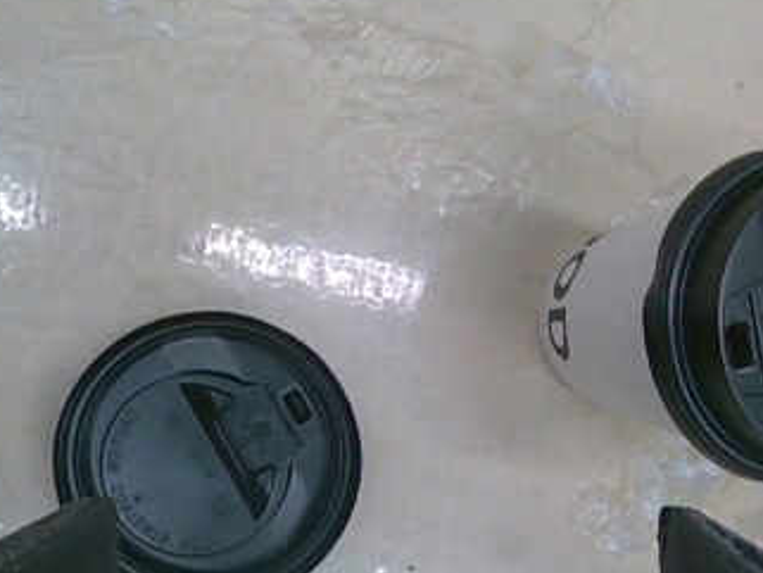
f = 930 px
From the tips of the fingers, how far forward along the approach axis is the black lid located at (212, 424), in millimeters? Approx. 104 mm.
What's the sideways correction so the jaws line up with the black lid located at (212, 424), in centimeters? 6.2 cm to the left or so.
